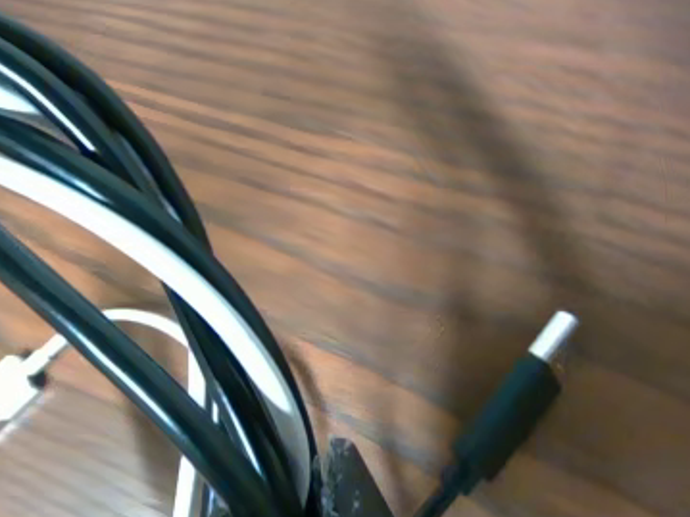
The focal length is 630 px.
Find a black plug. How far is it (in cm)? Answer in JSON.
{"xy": [496, 433], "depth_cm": 14.2}
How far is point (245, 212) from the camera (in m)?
0.177
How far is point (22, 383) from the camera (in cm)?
18.5
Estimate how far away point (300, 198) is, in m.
0.173
